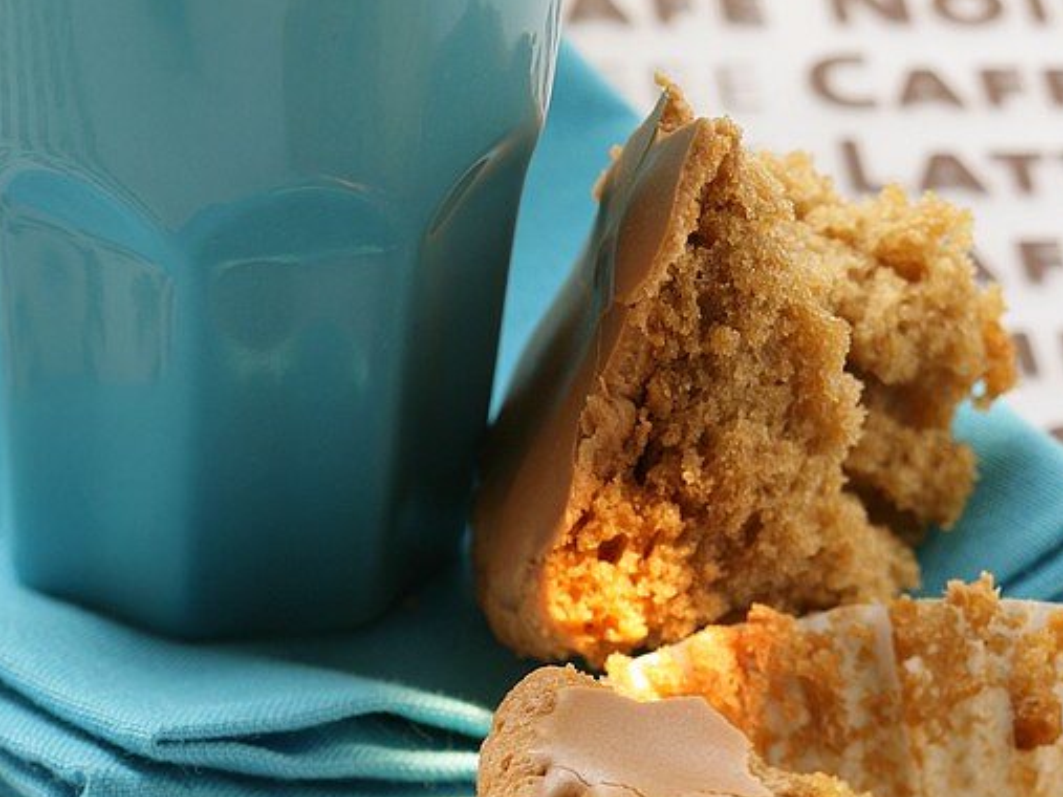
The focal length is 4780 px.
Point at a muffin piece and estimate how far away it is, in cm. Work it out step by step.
Pixel: (728, 401)
Edges: (506, 638), (917, 204)
Span in pixels = sqrt((917 - 506)**2 + (638 - 204)**2) = 598 px
Physical span ~ 5.7 cm
Distance from the camera = focal length * physical span / span in pixels = 4780 * 5.7 / 598 = 45.6 cm
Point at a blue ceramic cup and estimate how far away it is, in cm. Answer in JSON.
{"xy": [244, 68], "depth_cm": 43.2}
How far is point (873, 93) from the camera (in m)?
0.562
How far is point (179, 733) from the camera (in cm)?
45.0
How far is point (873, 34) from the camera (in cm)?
57.2
